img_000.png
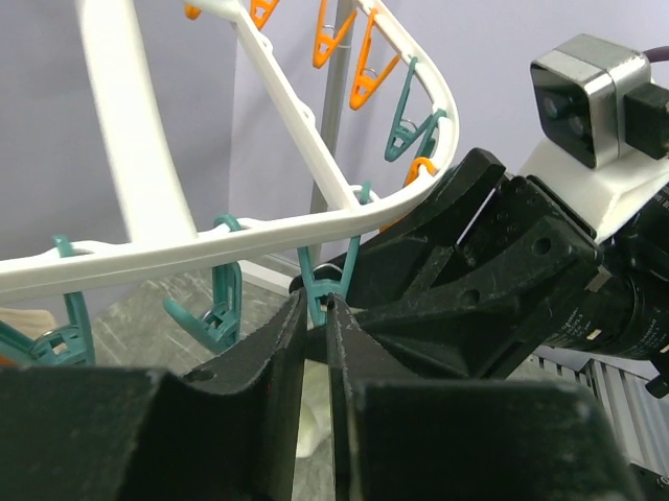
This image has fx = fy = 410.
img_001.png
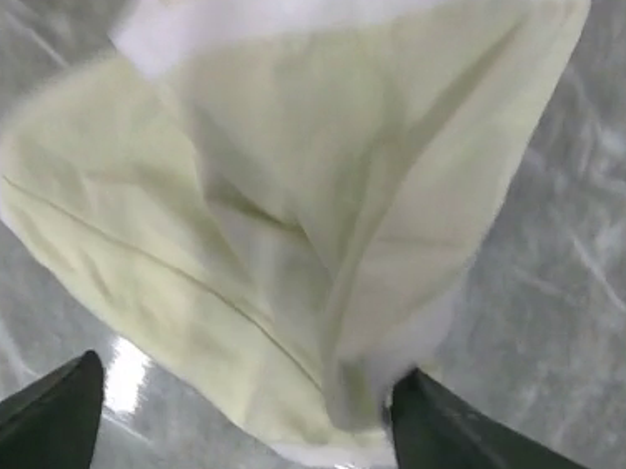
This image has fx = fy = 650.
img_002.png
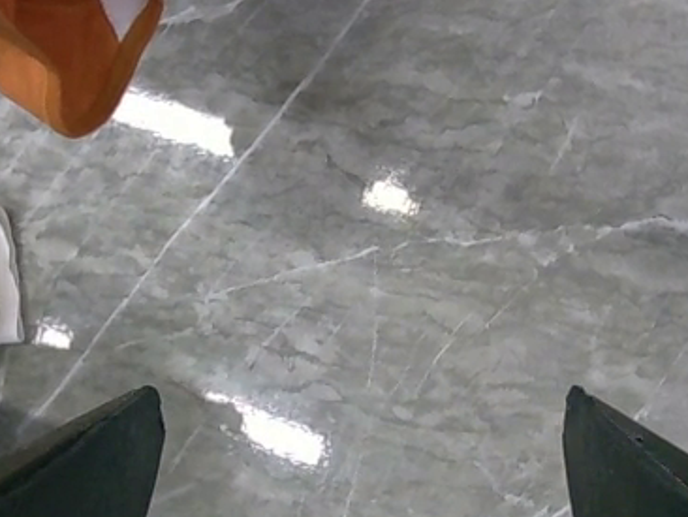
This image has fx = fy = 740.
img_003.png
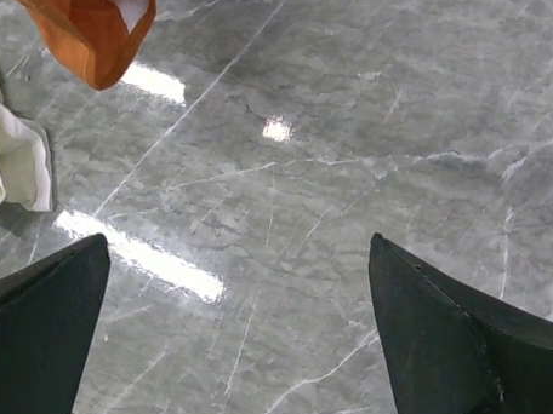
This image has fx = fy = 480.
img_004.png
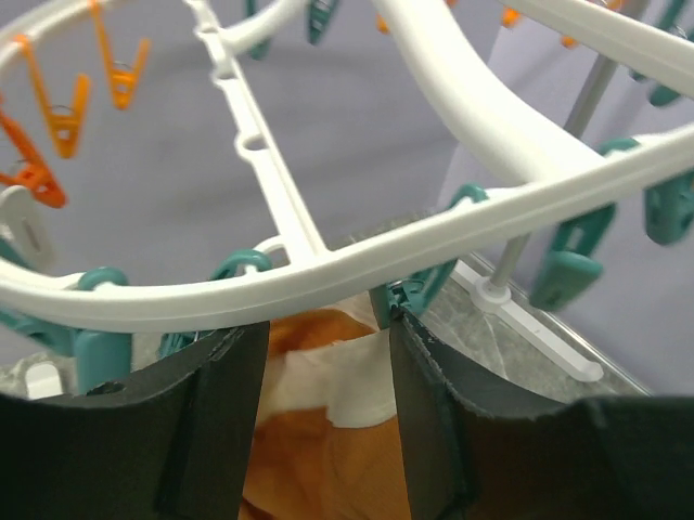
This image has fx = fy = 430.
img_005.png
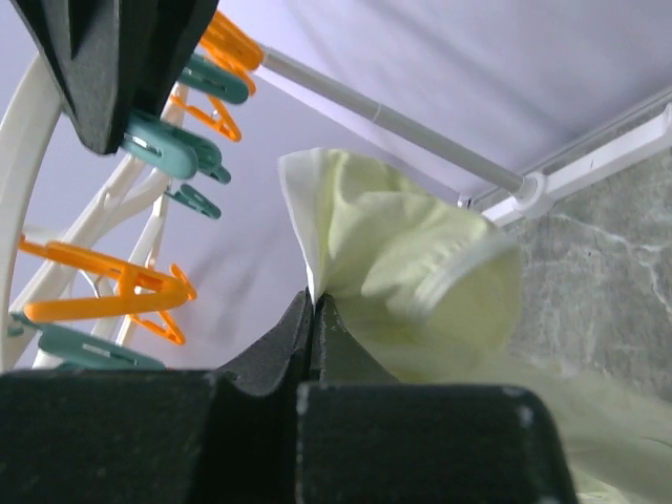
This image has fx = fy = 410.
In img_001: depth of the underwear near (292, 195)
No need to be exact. I'd say 7 inches.
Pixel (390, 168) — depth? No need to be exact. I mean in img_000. Depth: 26 inches.
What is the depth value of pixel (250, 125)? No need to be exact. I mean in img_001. Looks like 7 inches.
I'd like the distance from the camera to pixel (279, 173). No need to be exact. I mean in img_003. Somewhere near 15 inches.
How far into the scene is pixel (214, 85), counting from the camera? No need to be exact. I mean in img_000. The depth is 25 inches.
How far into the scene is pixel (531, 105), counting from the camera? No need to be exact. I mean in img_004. Close to 25 inches.
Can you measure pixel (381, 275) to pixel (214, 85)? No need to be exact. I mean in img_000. Roughly 21 inches in a straight line.
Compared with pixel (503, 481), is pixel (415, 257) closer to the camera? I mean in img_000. No
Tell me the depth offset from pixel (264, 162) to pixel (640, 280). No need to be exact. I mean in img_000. About -21 inches.
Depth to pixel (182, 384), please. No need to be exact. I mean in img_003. Depth: 15 inches.
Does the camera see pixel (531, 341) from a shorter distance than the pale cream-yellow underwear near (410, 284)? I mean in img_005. No
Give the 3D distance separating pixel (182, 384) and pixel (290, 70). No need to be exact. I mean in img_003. 11 inches
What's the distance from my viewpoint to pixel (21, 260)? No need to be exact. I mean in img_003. About 17 inches.
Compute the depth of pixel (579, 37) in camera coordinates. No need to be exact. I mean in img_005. About 18 inches from the camera.
